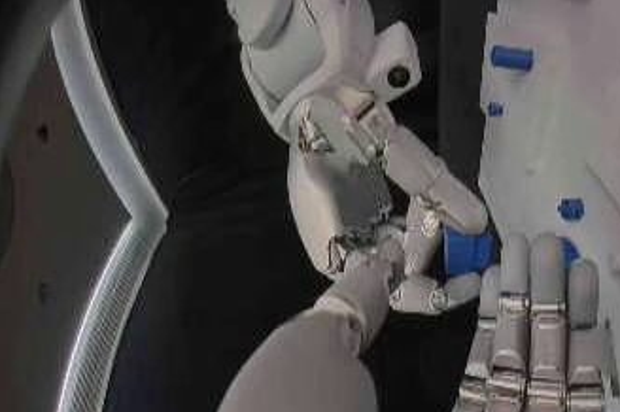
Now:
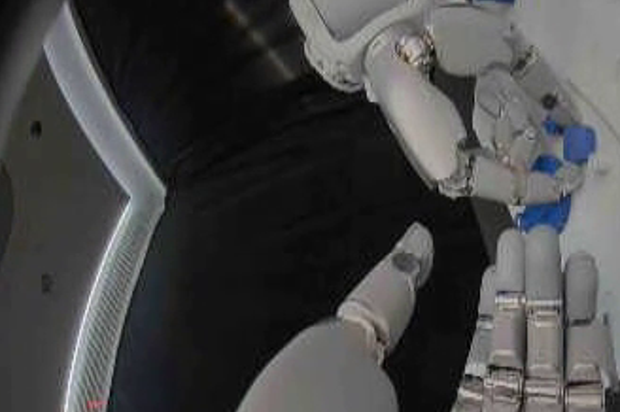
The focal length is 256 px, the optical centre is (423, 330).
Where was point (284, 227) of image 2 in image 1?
[283, 267]
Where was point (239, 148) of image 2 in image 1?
[241, 180]
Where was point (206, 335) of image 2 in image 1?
[202, 370]
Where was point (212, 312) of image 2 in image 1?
[208, 347]
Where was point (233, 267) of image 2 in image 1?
[231, 303]
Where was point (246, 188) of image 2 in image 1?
[247, 222]
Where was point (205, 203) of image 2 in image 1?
[205, 232]
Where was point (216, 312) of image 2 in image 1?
[212, 348]
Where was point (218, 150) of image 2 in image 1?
[221, 180]
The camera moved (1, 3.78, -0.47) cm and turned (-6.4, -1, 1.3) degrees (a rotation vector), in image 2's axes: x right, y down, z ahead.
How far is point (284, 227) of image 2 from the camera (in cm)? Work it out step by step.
Match in image 1: (283, 267)
Lens distortion: too large to triangulate
Estimated depth ≈ 85.3 cm
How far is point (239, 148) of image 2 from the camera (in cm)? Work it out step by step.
Match in image 1: (241, 180)
Lens distortion: too large to triangulate
Estimated depth ≈ 102.8 cm
